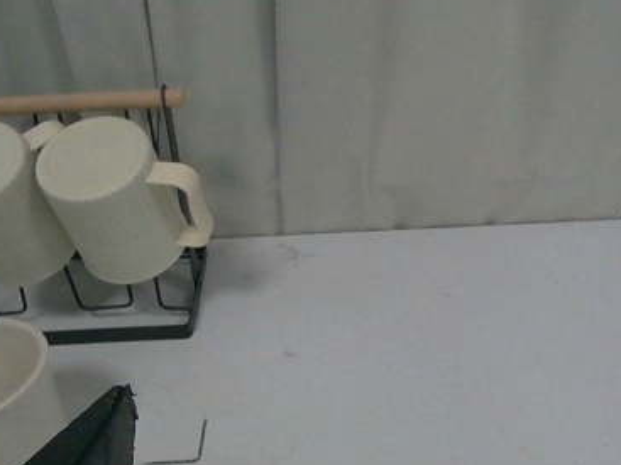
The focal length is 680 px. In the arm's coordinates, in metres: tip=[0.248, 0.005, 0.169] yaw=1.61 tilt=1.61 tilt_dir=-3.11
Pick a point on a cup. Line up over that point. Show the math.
Cup: pixel (109, 188)
Going straight down, the gripper lands: below the picture
Gap right in the picture ≈ -0.149 m
Gap up in the picture ≈ 0.307 m
Picture right, in the arm's axes = (cos(yaw), sin(yaw)) = (cos(1.61), sin(1.61)) = (-0.039, 0.999)
Picture up, in the arm's axes = (-sin(yaw), cos(yaw)) = (-0.999, -0.039)
Move = gap right · picture right + gap up · picture up = -0.149 · (-0.039, 0.999) + 0.307 · (-0.999, -0.039) = (-0.301, -0.161) m
Target = tip + move = (0.248, 0.005) + (-0.301, -0.161) = (-0.053, -0.156) m
Distance to move = √((-0.301)² + (-0.161)²) = 0.341 m
Lined up before the move (within 0.02 m)? 0.341 ≥ 0.02, so no
